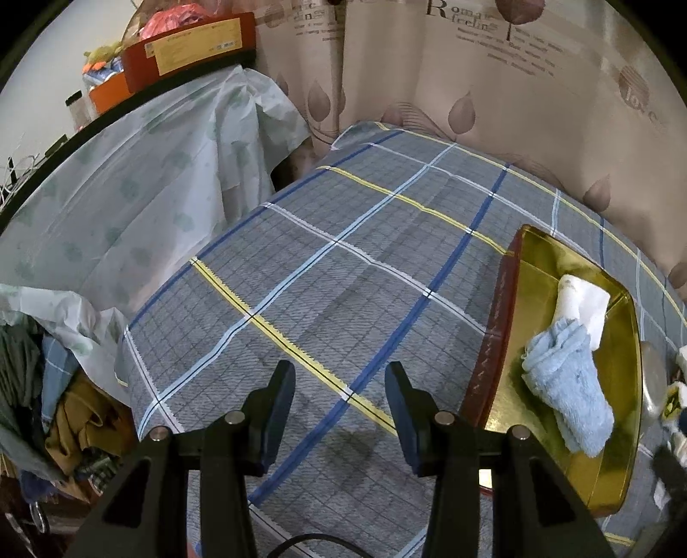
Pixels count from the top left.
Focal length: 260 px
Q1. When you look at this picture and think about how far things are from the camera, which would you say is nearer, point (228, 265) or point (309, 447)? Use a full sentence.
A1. Of point (309, 447) and point (228, 265), the one nearer the lens is point (309, 447).

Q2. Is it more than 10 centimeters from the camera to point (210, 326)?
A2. Yes.

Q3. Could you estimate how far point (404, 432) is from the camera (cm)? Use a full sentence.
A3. Along the camera's viewing axis, point (404, 432) is 8.1 centimeters out.

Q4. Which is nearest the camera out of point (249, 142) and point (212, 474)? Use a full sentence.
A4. When point (249, 142) and point (212, 474) are compared by distance to the camera, the closer is point (212, 474).

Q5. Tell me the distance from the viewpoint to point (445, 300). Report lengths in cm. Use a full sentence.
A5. From the lens, point (445, 300) is about 21.5 centimeters away.

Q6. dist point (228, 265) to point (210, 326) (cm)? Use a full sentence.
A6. The estimated distance from point (210, 326) to point (228, 265) is 6.9 centimeters.

